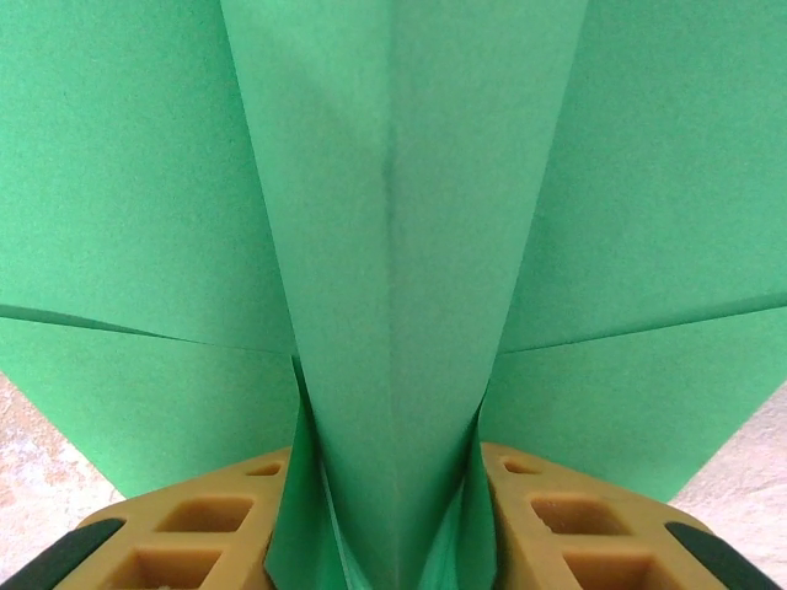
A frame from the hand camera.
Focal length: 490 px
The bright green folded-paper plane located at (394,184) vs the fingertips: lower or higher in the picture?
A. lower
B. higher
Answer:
B
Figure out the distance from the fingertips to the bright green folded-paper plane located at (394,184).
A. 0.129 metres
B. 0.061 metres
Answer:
B
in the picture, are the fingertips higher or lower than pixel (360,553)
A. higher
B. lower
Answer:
A
